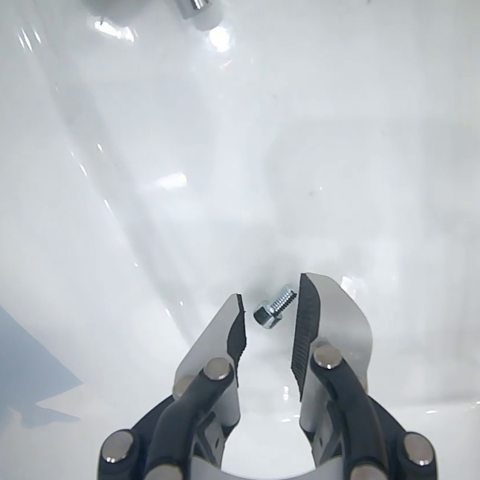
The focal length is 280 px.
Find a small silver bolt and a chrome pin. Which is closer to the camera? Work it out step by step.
Small silver bolt: at (275, 307), depth ≈ 14.0 cm
Chrome pin: at (194, 1), depth ≈ 8.1 cm
Comparison: 8.1 < 14.0
Answer: chrome pin
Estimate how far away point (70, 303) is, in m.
0.159
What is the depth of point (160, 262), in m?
0.136
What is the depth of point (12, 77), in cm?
9.9
